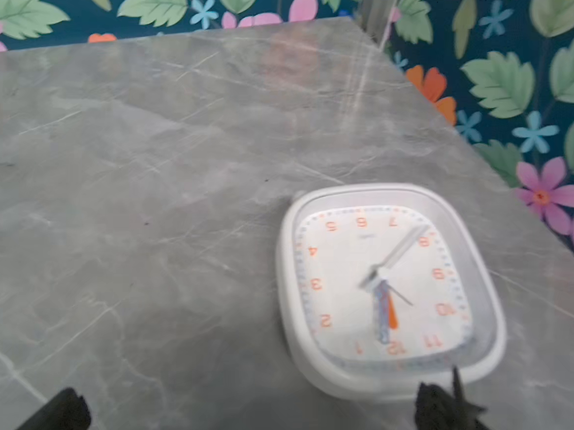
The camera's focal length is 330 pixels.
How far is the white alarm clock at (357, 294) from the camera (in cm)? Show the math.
Real span ≈ 9.2 cm
Edges: (280, 308), (488, 273)
Span in pixels = √((488 - 280)² + (308 - 273)²) = 211 px
Depth = focal length × real span / span in pixels = 330 × 9.2 / 211 = 14.4 cm
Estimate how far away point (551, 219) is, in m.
0.273
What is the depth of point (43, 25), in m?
0.373
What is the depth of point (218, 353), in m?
0.167
